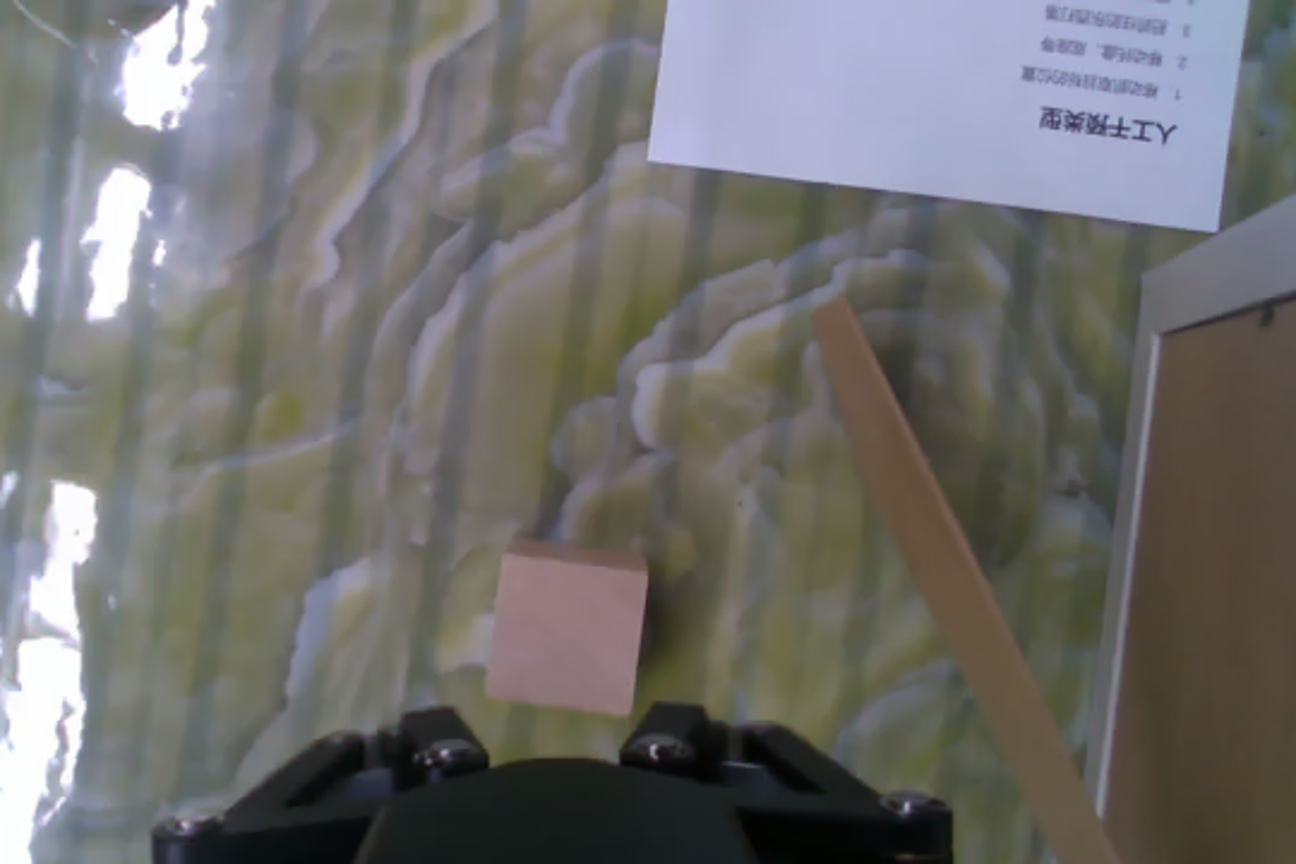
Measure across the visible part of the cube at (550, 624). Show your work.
Real span ≈ 5.0 cm
Endpoints: (492, 617), (642, 637)
Apparent span = √((642 - 492)² + (637 - 617)²) = 151 px
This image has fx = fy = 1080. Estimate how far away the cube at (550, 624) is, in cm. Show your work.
Distance = focal length × real span / apparent span = 1080 × 5.0 / 151 = 35.8 cm
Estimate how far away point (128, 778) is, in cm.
40.3
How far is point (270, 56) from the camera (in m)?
0.397
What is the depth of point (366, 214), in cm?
39.8
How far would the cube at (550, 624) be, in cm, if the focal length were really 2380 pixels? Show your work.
Distance = focal length × real span / apparent span = 2380 × 5.0 / 151 = 78.8 cm
